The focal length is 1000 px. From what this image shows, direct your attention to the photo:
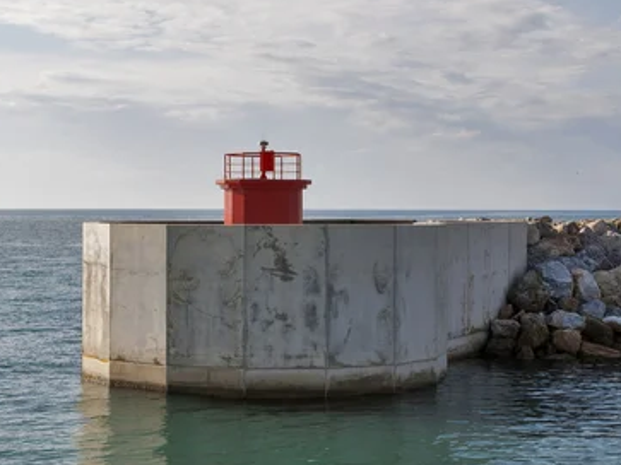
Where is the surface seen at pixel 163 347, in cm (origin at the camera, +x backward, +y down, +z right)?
(-1635, 191, -243)

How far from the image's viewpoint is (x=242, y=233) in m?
15.8

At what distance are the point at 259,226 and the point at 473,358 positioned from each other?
7.97 meters

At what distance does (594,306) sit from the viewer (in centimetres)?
2390

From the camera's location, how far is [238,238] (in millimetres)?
15858

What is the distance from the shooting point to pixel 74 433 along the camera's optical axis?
14.8 meters

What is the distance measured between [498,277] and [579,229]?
6310 millimetres

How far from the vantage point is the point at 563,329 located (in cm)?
2262

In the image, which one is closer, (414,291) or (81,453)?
(81,453)

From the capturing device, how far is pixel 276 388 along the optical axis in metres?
16.0

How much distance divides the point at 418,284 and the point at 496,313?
673 cm

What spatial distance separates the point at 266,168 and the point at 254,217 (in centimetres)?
92

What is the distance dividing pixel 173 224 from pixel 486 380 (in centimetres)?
703

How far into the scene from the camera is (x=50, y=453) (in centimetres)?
1368

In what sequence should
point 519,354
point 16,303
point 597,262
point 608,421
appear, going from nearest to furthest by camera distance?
point 608,421 → point 519,354 → point 597,262 → point 16,303

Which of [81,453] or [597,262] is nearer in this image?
[81,453]

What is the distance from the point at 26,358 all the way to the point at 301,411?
9.25 m

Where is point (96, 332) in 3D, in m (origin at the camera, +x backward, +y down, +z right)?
(-17.39, 1.76, -3.76)

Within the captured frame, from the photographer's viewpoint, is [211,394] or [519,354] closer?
[211,394]

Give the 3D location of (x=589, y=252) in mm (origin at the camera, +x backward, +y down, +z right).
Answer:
(-26811, 522, 7407)

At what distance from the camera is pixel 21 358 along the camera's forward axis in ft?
73.8

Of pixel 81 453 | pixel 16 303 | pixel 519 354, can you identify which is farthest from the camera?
pixel 16 303

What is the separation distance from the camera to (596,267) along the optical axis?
1024 inches
